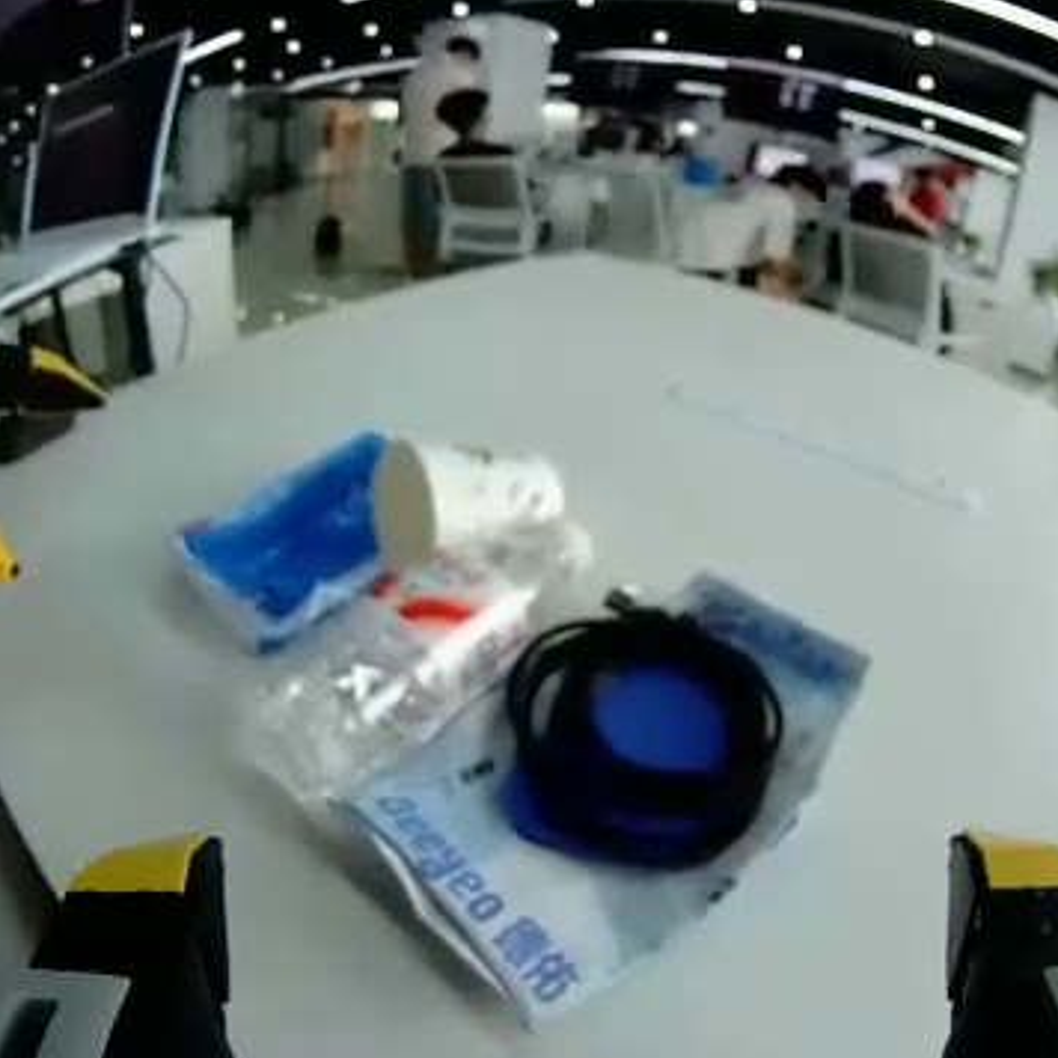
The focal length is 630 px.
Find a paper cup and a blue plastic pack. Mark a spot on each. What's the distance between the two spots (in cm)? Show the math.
Paper cup: pixel (441, 494), depth: about 27.6 cm
Blue plastic pack: pixel (283, 560), depth: about 30.8 cm
Difference across the image: about 9.9 cm
Depth difference = 30.8 - 27.6 = 3.2 cm
Straight-line distance = sqrt(difference across the image^2 + depth difference^2) = sqrt(9.9^2 + 3.2^2) = 10.4 cm
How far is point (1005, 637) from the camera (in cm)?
33.5
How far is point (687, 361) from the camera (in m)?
0.657
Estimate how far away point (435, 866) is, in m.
0.181
